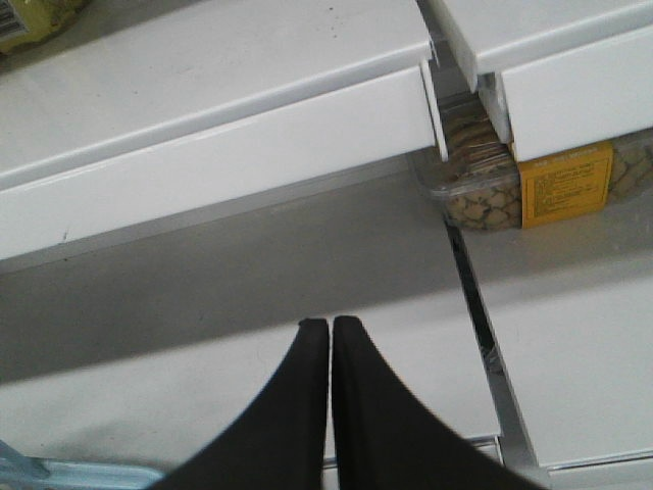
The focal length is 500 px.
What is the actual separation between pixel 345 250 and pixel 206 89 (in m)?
0.37

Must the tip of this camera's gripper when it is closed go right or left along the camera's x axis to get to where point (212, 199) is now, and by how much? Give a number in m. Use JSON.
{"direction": "left", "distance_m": 0.045}

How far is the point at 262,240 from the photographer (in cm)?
62.0

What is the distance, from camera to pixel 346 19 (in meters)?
0.21

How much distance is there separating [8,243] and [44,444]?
1.235 ft

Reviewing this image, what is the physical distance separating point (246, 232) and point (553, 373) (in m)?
0.39

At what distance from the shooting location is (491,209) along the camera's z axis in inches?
18.86

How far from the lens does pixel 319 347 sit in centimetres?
9.9

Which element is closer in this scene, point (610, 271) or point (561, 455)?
point (561, 455)

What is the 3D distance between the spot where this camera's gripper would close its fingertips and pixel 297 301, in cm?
40.8

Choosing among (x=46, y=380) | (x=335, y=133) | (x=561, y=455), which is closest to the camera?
(x=335, y=133)

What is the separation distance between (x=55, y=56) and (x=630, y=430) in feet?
1.49

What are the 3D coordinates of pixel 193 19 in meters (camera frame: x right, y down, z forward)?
(-0.077, -0.121, 0.295)

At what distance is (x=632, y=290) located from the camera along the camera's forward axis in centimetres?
41.2

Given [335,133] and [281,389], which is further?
[335,133]

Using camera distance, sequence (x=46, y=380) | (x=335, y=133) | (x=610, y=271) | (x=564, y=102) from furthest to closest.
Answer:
(x=46, y=380), (x=610, y=271), (x=335, y=133), (x=564, y=102)

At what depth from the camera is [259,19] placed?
253 millimetres

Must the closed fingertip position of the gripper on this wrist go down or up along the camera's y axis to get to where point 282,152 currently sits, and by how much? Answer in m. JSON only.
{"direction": "up", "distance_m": 0.058}

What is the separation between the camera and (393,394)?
83 mm

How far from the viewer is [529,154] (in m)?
0.16

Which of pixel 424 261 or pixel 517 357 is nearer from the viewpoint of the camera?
pixel 517 357

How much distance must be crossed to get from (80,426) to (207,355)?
0.14 m

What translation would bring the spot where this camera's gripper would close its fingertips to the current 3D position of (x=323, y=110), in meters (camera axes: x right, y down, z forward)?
(-0.001, -0.072, 0.059)

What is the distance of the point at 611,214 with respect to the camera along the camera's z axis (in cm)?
47.3

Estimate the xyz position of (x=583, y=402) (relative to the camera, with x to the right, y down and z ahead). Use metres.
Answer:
(0.179, 0.122, 0.355)

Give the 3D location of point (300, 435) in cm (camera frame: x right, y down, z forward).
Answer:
(-0.4, 2.9, 7.1)

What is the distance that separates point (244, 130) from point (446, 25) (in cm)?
8.6
